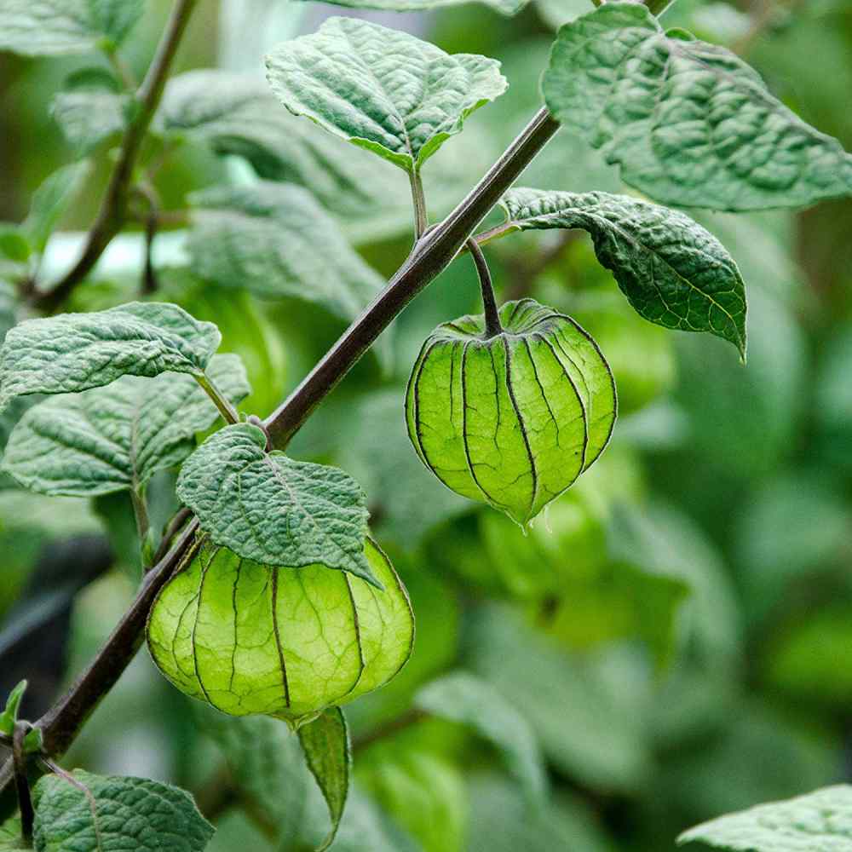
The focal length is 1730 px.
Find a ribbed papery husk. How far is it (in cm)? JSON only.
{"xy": [278, 632], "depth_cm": 26.5}
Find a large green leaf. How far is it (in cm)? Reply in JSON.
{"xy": [648, 257], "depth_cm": 27.5}
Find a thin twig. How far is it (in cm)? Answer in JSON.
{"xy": [22, 784], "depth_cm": 29.0}
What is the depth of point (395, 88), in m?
0.280
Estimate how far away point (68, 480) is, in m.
0.317
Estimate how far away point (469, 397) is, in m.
0.275
